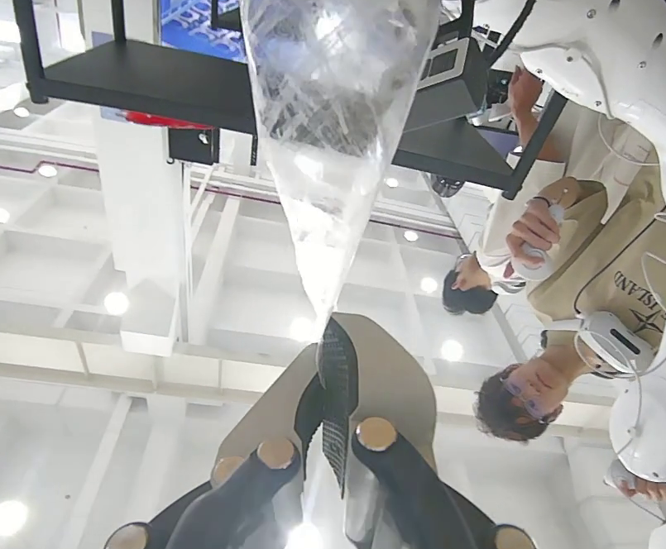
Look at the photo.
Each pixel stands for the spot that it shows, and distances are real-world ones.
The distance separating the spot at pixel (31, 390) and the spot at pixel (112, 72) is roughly 156.2 inches.
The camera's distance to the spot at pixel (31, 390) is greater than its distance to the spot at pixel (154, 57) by 107.5 inches.
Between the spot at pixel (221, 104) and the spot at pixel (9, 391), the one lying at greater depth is the spot at pixel (9, 391).
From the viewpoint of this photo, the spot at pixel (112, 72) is 26.4 inches away.
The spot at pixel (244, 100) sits 26.8 inches from the camera.
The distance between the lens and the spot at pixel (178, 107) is 24.9 inches.
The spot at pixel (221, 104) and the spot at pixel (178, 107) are 2.5 inches apart.
